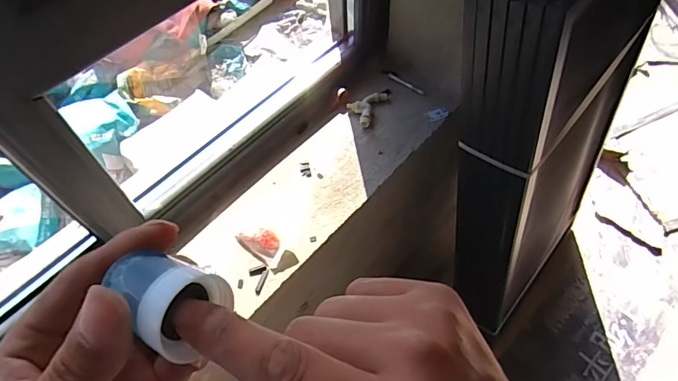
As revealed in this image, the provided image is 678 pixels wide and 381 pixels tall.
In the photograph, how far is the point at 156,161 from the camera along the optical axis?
1.611 meters

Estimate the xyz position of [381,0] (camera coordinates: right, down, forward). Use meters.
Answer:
(0.084, -0.372, 0.891)

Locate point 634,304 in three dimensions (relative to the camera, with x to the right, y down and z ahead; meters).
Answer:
(0.945, 0.364, 1.453)

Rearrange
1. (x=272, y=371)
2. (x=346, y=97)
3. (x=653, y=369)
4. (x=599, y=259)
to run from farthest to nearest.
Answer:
(x=599, y=259)
(x=653, y=369)
(x=346, y=97)
(x=272, y=371)

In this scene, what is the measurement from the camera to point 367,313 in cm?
18.4

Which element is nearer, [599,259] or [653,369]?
[653,369]

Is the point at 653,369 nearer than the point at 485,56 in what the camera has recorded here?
No

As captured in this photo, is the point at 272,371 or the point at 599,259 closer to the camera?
the point at 272,371

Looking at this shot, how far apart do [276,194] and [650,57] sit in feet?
6.136

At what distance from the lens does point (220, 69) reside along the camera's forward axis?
6.373ft

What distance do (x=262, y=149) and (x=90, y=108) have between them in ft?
3.639

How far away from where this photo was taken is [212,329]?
157mm

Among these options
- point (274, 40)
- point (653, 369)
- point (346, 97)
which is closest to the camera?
point (346, 97)

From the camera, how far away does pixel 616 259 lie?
1510 mm

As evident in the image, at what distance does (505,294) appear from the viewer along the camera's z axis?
107.4 cm

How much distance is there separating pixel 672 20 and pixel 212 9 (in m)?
2.035

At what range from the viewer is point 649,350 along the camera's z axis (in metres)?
1.376

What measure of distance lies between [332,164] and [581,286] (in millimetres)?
1055

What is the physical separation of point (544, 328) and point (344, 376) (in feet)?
4.857

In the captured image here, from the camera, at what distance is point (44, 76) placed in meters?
0.488

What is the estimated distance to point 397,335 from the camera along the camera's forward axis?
16.3cm

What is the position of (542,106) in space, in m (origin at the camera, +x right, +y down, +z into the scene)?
(0.282, -0.117, 0.628)

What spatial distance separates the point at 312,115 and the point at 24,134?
517mm
